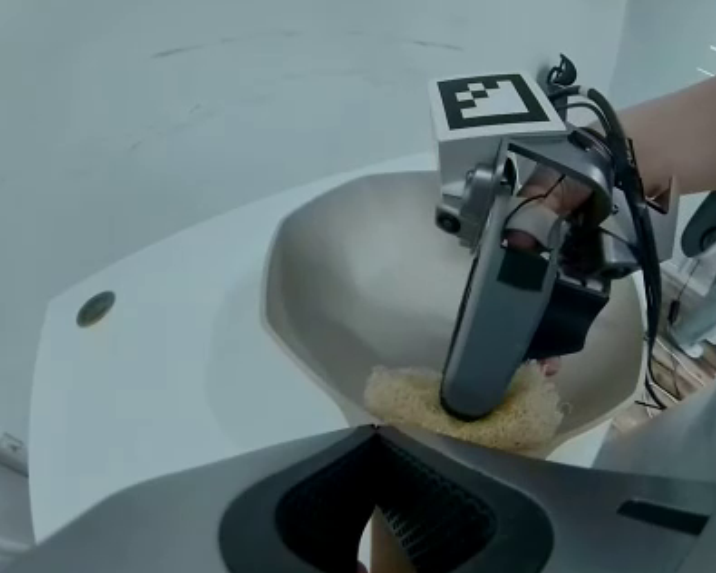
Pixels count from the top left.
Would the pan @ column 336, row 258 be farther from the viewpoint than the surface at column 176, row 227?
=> no
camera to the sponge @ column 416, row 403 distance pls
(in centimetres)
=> 12.1 cm
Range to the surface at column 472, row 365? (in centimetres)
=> 10.8 cm
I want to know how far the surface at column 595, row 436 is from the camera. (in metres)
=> 0.177 m
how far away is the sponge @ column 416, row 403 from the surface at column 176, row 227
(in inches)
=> 27.6 in
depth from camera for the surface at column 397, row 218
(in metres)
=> 0.327 m
